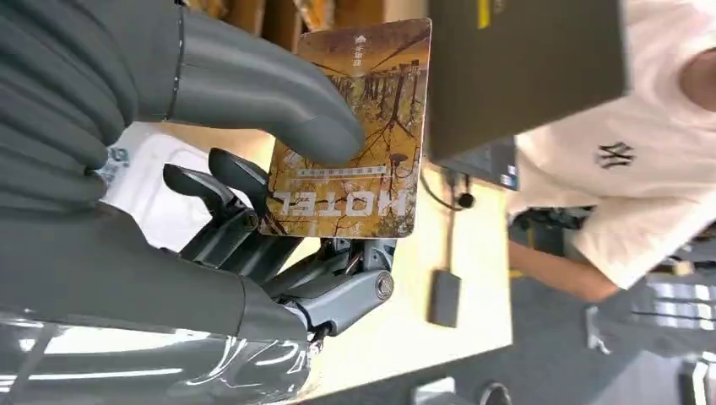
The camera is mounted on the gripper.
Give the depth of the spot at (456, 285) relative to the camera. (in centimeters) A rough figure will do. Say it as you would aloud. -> fifty centimetres
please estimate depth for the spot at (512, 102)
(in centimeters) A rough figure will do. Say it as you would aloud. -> thirty-eight centimetres
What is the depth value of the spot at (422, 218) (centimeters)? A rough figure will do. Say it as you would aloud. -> forty-eight centimetres
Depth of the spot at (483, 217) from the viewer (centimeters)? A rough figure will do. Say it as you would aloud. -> sixty centimetres
